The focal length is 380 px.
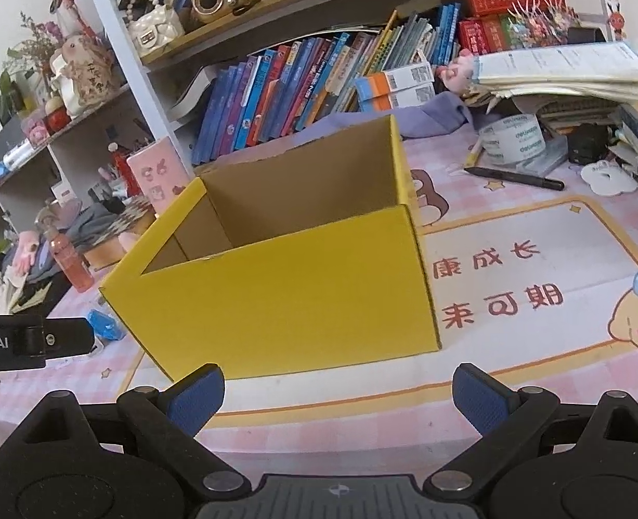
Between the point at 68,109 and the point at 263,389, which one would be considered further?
the point at 68,109

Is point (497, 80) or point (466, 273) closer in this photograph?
point (466, 273)

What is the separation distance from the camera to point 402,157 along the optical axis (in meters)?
0.28

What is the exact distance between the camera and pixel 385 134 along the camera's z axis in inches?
15.43

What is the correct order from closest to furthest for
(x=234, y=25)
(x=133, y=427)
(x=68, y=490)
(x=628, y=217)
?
(x=68, y=490)
(x=133, y=427)
(x=628, y=217)
(x=234, y=25)

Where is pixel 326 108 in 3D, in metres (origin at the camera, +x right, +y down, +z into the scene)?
(0.014, -0.320, 0.783)

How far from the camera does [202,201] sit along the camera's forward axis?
17.58 inches

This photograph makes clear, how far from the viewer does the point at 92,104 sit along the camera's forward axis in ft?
2.39

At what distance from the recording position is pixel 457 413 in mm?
221

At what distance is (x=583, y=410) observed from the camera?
0.241 ft

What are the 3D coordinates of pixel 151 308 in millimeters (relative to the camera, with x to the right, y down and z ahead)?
(-129, 36, 277)

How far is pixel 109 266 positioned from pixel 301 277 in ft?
1.98

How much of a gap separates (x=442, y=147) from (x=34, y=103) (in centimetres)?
135.7

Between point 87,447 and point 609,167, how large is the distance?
1.703 feet

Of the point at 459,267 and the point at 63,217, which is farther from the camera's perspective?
the point at 63,217

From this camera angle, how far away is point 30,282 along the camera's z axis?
0.78 meters

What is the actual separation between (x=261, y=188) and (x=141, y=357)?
23.8 cm

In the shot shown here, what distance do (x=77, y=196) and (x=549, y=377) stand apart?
46.41 inches

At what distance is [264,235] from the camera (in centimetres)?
48.2

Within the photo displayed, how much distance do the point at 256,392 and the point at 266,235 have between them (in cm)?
23.1

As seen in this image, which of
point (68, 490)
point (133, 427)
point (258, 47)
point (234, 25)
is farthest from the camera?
point (258, 47)

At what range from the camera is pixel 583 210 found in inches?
13.15

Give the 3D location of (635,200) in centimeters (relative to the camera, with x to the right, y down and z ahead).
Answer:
(33.8, -6.9, 31.2)
